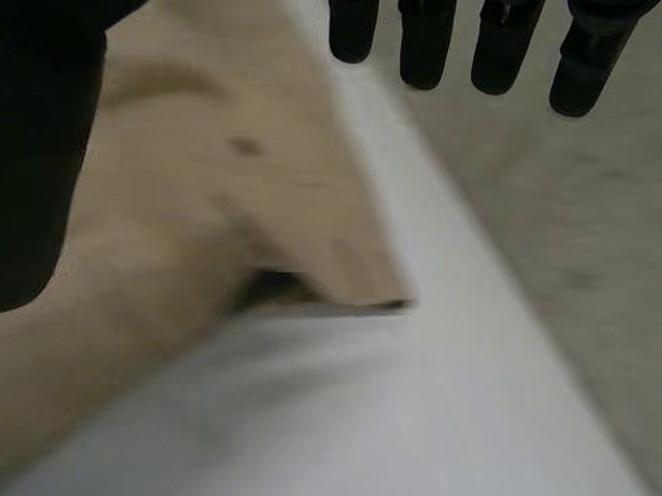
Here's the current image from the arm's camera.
Compare the depth of the surface at (577, 218) and the surface at (437, 300). Which is farther? surface at (577, 218)
How far off is the surface at (450, 269) from whoever took this picture (cm)? Roughly is fine. Leave out the unit. 52
Depth to the surface at (575, 253), please. Use cm. Roughly is fine. Leave out the unit. 60
Estimate the camera's range to the surface at (619, 107). Use cm. Roughly is fine. Leave out the unit. 58
In this picture, how far from the camera is the surface at (502, 241) (cm)? Roughly is fine. Leave out the unit. 66
At what distance from the camera does the surface at (407, 349) appear (cm)? Roughly is fine. Leave out the unit. 38
The surface at (619, 107) and the surface at (407, 349): distance (cm)? Roughly is fine. Leave out the unit. 40
